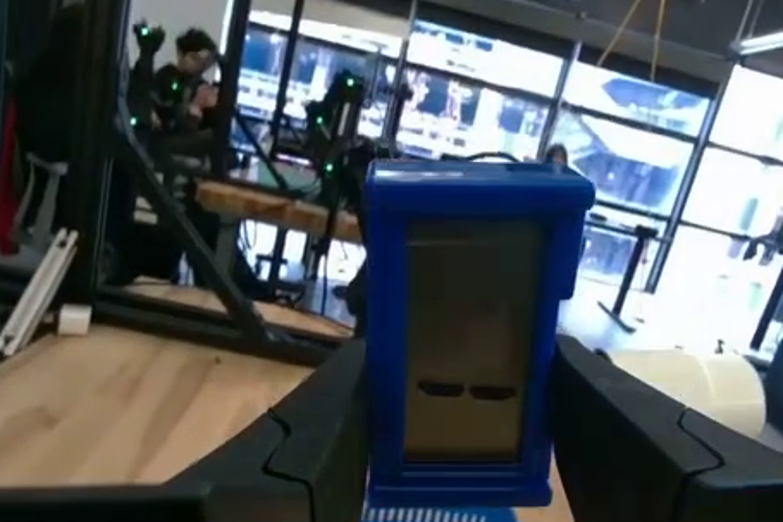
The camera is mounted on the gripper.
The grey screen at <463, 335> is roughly 1 in across.
